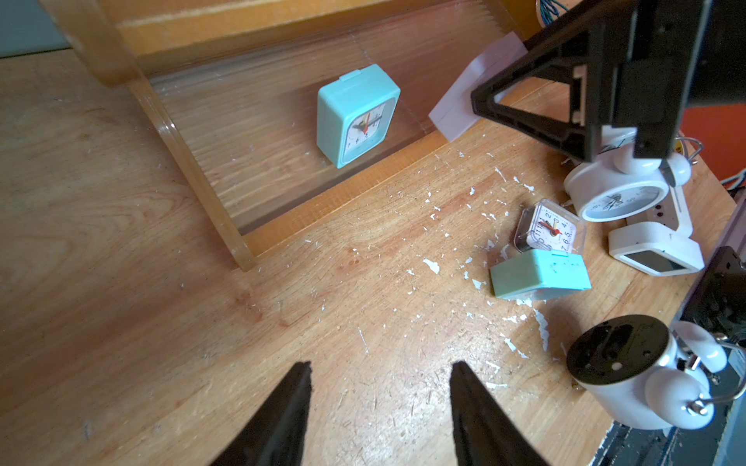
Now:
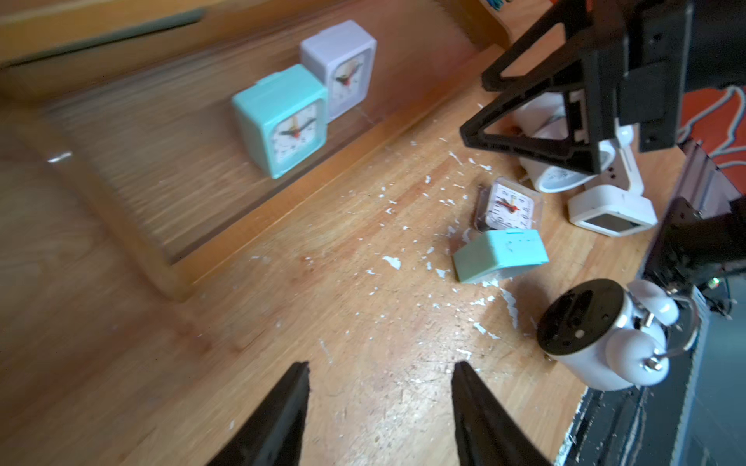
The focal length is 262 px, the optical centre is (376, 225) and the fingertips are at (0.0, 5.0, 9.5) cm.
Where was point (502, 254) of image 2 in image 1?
[546, 274]
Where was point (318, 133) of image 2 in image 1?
[379, 130]
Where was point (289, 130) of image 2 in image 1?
[359, 124]
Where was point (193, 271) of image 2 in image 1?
[259, 245]
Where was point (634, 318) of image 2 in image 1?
[678, 359]
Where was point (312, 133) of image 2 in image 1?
[374, 130]
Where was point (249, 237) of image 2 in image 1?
[309, 221]
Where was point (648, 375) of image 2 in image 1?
[691, 418]
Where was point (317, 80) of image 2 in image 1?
[392, 81]
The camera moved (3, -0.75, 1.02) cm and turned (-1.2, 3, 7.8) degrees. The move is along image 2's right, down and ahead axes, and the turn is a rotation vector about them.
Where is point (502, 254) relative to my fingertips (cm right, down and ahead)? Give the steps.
Same point in image 1: (546, 274)
Lens distortion: small
Corrected for the turn = (546, 274) rotated by (1.2, -3, -7.8) degrees = (531, 245)
Parallax in x = 531 - 502 = 29 px
Pixels from centre = 531 - 376 = 155 px
Depth = (focal length × move right - pixels from centre × move ahead) / parallax = (262 × 3 - 155 × 1.02) / 29 = (786 - 158.1) / 29 = 627.9 / 29 = 21.7 cm
Right of the camera ≈ 10.5 cm
Down from the camera ≈ 2.2 cm
From the fingertips = (right, down, depth) - fingertips = (10.5, 2.2, 21.7) - (0.0, 5.0, 9.5) = (10.5, -2.8, 12.2) cm
Between the fingers? no
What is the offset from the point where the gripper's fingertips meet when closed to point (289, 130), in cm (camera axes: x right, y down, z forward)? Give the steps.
Same point in image 1: (359, 124)
Lens distortion: small
Corrected for the turn = (359, 124) rotated by (1.2, -3, -7.8) degrees = (331, 121)
Parallax in x = 331 - 289 = 42 px
Pixels from centre = 331 - 376 = -45 px
Depth = (focal length × move right - pixels from centre × move ahead) / parallax = (262 × 3 - (-45) × 1.02) / 42 = (786 - (-45.9)) / 42 = 831.9 / 42 = 19.8 cm
Right of the camera ≈ -6.6 cm
Down from the camera ≈ -6.8 cm
From the fingertips = (right, down, depth) - fingertips = (-6.6, -6.8, 19.8) - (0.0, 5.0, 9.5) = (-6.6, -11.8, 10.3) cm
Between the fingers? no
